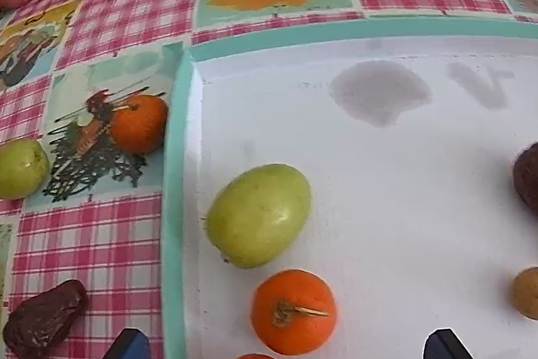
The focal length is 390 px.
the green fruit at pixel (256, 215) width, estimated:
47 millimeters
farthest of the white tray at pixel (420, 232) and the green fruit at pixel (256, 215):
the white tray
